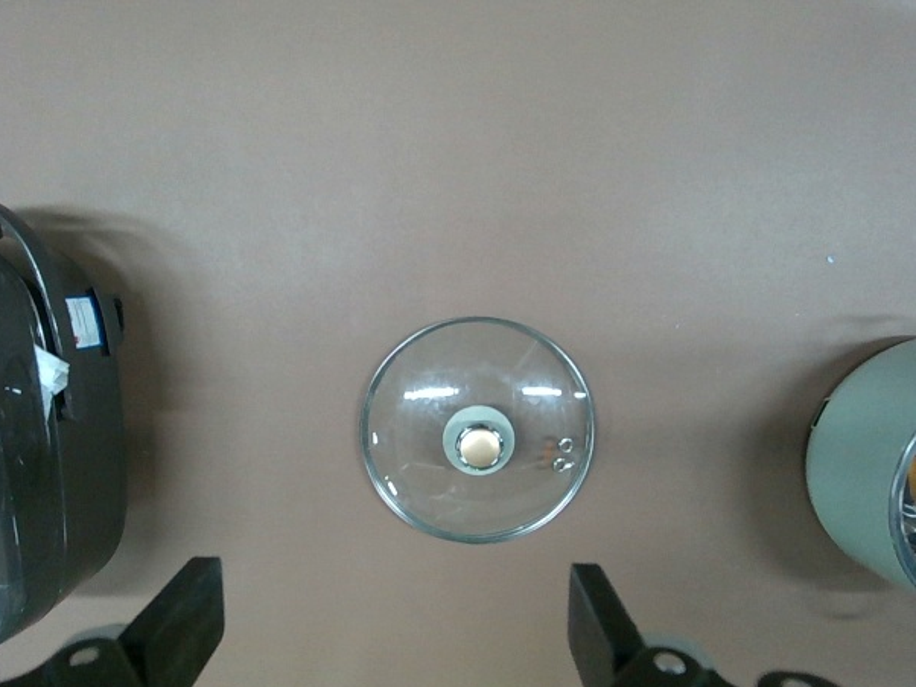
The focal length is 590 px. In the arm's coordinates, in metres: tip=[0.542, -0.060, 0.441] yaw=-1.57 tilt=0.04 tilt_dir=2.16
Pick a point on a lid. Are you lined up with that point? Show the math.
Lid: at (480, 430)
Where the gripper would land: (440, 383)
Offset right in the image ≈ 0.038 m
Offset up in the image ≈ -0.037 m
Image right, in the arm's axes = (cos(yaw), sin(yaw)) = (cos(-1.57), sin(-1.57)) = (0.001, -1.000)
Image up, in the arm's axes = (-sin(yaw), cos(yaw)) = (1.000, 0.001)
Move = offset right · image right + offset up · image up = 0.038 · (0.001, -1.000) + (-0.037) · (1.000, 0.001) = (-0.037, -0.038) m
Goal = tip + move = (0.542, -0.060) + (-0.037, -0.038) = (0.505, -0.098) m
Length of the move = √((-0.037)² + (-0.038)²) = 0.053 m
Lined up (within 0.02 m)? 0.053 ≥ 0.02, so no
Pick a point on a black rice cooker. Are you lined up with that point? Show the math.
Black rice cooker: at (9, 474)
Where the gripper would land: (440, 383)
Offset right in the image ≈ -0.333 m
Offset up in the image ≈ -0.046 m
Image right, in the arm's axes = (cos(yaw), sin(yaw)) = (cos(-1.57), sin(-1.57)) = (0.001, -1.000)
Image up, in the arm's axes = (-sin(yaw), cos(yaw)) = (1.000, 0.001)
Move = offset right · image right + offset up · image up = -0.333 · (0.001, -1.000) + (-0.046) · (1.000, 0.001) = (-0.046, 0.333) m
Goal = tip + move = (0.542, -0.060) + (-0.046, 0.333) = (0.496, 0.273) m
Length of the move = √((-0.046)² + 0.333²) = 0.336 m
Lined up (within 0.02 m)? 0.336 ≥ 0.02, so no
